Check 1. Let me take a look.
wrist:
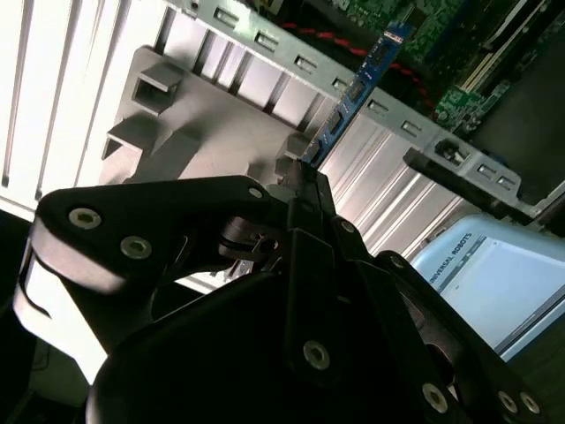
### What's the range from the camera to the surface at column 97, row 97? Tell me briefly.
Depth: 36.1cm.

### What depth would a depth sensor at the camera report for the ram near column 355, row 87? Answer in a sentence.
That's 16.2cm.

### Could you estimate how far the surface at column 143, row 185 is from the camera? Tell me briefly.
9.2cm, roughly.

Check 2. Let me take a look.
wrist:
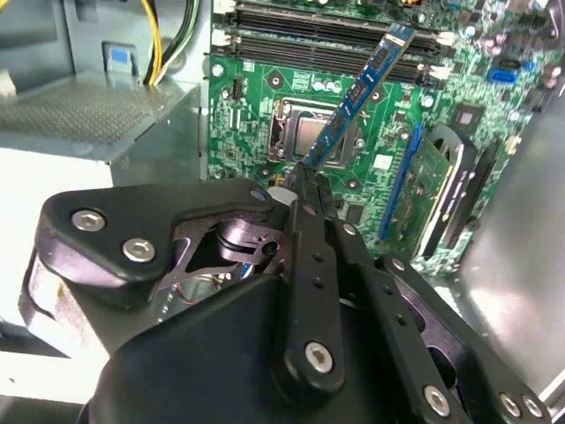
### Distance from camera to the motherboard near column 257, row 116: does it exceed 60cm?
No

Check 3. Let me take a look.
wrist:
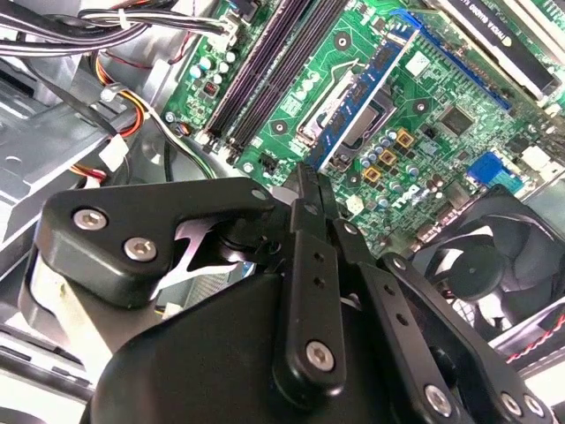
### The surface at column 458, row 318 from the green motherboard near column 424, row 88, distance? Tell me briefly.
Roughly 19.5cm.

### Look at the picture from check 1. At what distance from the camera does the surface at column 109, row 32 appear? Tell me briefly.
32.7cm, roughly.

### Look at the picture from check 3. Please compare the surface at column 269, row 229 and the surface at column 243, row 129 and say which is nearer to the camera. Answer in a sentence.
The closer one is the surface at column 269, row 229.

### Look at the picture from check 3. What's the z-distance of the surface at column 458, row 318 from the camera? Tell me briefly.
Estimated at 10.6cm.

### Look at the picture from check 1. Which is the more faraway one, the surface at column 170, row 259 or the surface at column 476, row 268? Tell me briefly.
Farther: the surface at column 476, row 268

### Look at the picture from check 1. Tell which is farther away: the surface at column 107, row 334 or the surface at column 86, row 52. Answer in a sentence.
I think the surface at column 86, row 52.

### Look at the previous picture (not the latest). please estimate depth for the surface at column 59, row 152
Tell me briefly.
Around 14.7cm.

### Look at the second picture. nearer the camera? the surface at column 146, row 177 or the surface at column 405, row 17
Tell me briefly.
Closer: the surface at column 146, row 177

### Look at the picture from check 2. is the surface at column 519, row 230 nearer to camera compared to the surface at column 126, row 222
No

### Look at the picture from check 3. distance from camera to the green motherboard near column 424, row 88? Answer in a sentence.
The depth is 25.2cm.

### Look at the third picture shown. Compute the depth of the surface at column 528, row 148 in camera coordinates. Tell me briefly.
Roughly 24.7cm from the viewpoint.

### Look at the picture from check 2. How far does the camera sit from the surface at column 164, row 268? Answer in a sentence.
Its depth is about 7.3cm.

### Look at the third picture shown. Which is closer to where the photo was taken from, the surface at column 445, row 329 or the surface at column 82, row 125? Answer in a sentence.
The surface at column 445, row 329 is in front.

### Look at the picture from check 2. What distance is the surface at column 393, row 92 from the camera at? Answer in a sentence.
The surface at column 393, row 92 sits about 25.9cm away.

